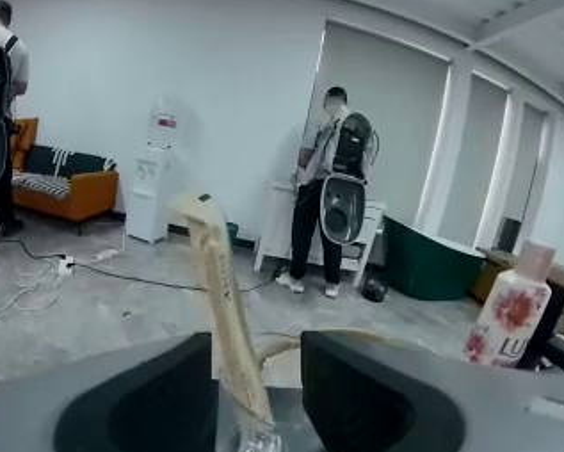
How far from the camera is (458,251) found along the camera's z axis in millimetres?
2385

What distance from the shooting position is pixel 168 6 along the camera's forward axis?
210.9cm

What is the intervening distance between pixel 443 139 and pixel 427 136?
0.190 m

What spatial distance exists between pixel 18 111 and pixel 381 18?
4347 mm

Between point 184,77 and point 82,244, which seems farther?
point 184,77

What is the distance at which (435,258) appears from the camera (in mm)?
2373

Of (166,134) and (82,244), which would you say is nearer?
(82,244)

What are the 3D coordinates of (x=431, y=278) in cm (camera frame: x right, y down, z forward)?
(144.0, 51.8, 243.6)

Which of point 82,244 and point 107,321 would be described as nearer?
point 107,321

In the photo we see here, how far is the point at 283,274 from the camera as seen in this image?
7.378ft

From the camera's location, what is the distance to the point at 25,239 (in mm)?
1640

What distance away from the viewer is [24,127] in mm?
2124

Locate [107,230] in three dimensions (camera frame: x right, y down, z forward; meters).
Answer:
(-1.674, 0.065, 2.292)

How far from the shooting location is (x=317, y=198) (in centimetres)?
210.1

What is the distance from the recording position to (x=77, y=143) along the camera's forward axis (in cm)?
237.3

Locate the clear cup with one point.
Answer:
[248, 443]

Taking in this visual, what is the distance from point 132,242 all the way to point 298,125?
1.947 metres

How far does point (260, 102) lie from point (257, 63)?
405 millimetres

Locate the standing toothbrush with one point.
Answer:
(226, 296)
